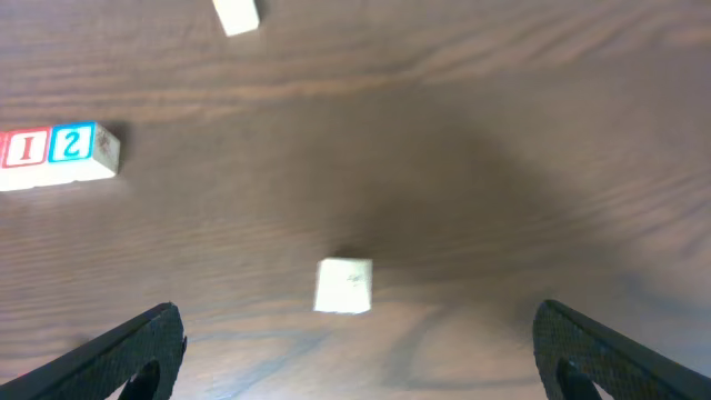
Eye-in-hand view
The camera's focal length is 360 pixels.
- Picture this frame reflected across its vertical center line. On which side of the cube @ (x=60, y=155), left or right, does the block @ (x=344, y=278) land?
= left
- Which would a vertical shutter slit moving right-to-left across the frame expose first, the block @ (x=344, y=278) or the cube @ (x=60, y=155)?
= the block
